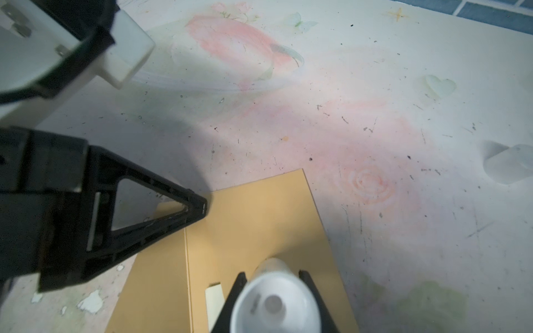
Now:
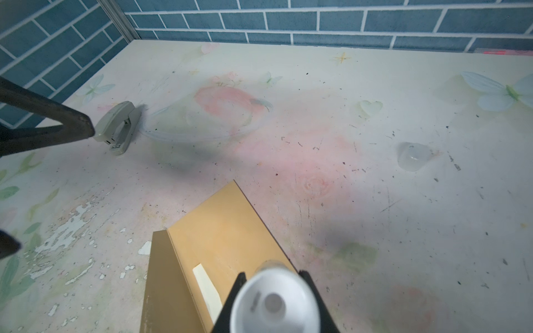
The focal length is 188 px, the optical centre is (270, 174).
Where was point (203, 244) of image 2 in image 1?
[188, 256]
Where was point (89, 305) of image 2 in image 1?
out of view
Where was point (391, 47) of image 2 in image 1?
[456, 16]
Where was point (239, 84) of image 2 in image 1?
[255, 22]
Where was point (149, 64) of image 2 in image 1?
out of view
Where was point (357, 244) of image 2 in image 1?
[436, 284]
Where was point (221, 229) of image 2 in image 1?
[220, 234]
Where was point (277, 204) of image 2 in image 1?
[312, 206]
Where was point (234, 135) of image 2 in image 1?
[246, 91]
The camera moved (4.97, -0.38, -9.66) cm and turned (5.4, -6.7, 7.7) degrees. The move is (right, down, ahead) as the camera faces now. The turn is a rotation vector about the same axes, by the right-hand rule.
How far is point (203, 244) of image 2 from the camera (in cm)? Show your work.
In image 1: (188, 256)
Lens distortion: small, but non-square pixels can throw off triangulation
Estimated depth: about 24.2 cm
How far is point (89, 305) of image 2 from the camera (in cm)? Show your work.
In image 1: out of view, so can't triangulate
Estimated depth: about 23.2 cm
